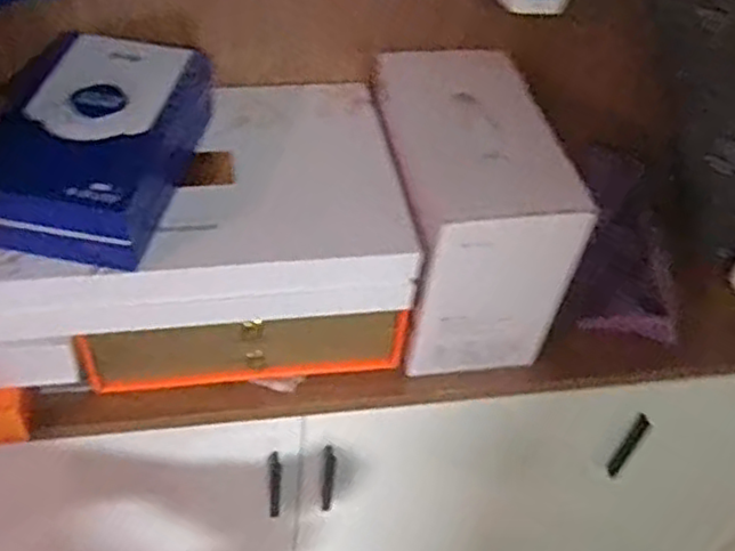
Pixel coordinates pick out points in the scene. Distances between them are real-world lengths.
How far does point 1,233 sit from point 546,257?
1.419ft

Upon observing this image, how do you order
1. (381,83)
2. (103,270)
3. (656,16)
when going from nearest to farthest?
(103,270) < (381,83) < (656,16)

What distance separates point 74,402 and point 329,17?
1.381 ft

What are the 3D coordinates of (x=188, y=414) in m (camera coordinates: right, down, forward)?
(-0.172, 0.136, 0.721)

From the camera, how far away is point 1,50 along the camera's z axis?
0.68 m

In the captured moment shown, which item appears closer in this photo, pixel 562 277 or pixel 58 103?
pixel 58 103

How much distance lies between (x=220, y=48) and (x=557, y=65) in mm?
388

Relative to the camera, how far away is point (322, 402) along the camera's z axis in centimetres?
74.5

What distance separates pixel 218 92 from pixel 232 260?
211mm

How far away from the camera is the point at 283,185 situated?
667 mm

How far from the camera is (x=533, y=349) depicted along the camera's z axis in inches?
29.52

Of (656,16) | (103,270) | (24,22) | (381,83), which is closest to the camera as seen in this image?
(103,270)

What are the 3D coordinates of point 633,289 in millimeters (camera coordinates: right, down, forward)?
(275, 18, 810)

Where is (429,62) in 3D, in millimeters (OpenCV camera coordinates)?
(57, -195, 744)

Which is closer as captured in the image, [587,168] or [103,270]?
[103,270]

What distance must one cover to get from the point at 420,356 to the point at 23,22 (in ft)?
1.51

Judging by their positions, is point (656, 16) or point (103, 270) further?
point (656, 16)

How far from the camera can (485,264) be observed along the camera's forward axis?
0.63m

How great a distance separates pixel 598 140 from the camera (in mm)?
924

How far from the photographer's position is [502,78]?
721 millimetres

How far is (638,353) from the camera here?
2.543ft

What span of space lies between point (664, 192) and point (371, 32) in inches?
15.95

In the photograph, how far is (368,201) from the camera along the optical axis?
2.213 feet
